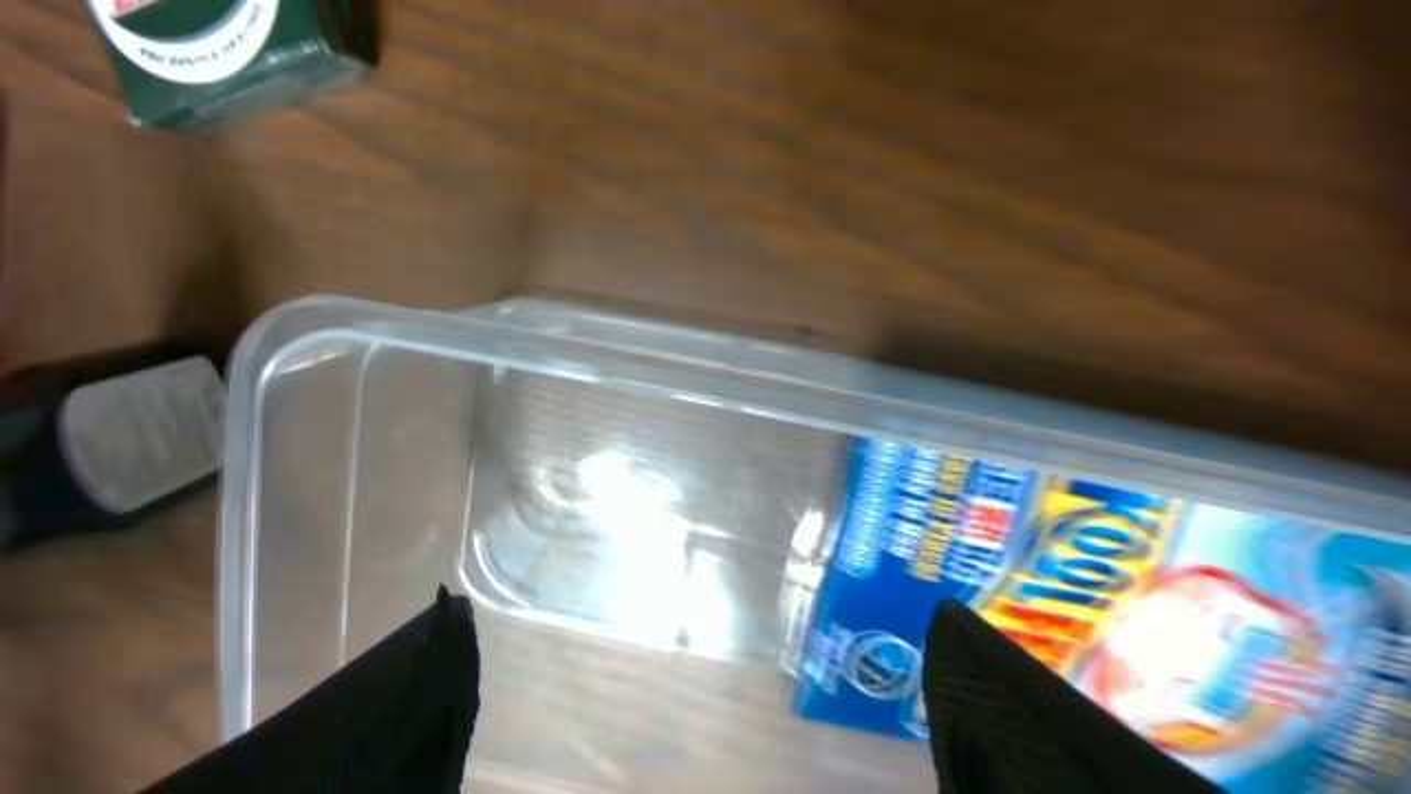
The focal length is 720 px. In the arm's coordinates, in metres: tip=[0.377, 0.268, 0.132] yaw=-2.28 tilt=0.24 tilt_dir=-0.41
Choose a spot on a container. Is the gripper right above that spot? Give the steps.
Container: pixel (556, 455)
Going straight down, the gripper lands at: (731, 419)
Error right in the picture ≈ -0.057 m
Error up in the picture ≈ -0.013 m
Picture right, in the arm's axes = (cos(yaw), sin(yaw)) = (cos(-2.28), sin(-2.28)) = (-0.651, -0.759)
Picture up, in the arm's axes = (-sin(yaw), cos(yaw)) = (0.759, -0.651)
Move = error right · picture right + error up · picture up = -0.057 · (-0.651, -0.759) + (-0.013) · (0.759, -0.651) = (0.027, 0.052) m
Target = tip + move = (0.377, 0.268) + (0.027, 0.052) = (0.404, 0.320) m
Length of the move = √(0.027² + 0.052²) = 0.059 m
Lined up (within 0.02 m)? 0.059 ≥ 0.02, so no
